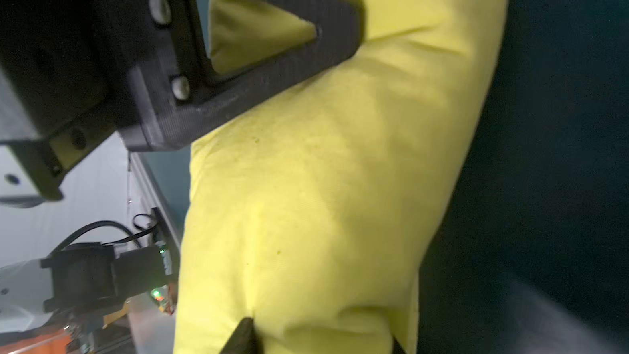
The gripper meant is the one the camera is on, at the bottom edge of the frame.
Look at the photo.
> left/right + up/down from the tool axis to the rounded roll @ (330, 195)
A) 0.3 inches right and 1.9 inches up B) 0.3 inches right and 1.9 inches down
A
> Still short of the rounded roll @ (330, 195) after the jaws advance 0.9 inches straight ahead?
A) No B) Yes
A
